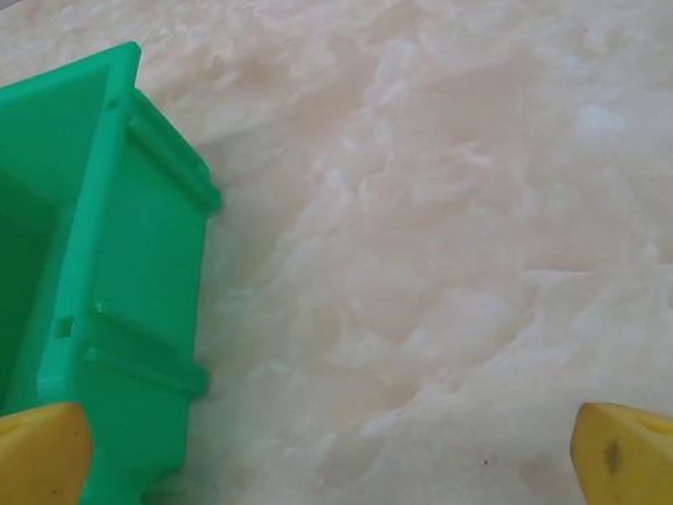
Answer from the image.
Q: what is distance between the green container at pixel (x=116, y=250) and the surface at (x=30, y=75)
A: I get 298 millimeters.
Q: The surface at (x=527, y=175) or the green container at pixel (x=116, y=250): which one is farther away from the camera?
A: The surface at (x=527, y=175) sits farther back.
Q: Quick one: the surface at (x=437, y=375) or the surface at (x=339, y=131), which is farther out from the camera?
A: I'd go with the surface at (x=339, y=131).
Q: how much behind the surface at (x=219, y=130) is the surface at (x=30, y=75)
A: The surface at (x=30, y=75) is farther by 101 millimeters.
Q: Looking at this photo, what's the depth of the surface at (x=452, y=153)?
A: 218 millimeters or so.
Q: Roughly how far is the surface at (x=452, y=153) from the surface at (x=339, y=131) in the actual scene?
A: About 59 millimeters apart.
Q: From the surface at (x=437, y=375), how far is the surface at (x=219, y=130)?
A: They're about 180 millimeters apart.
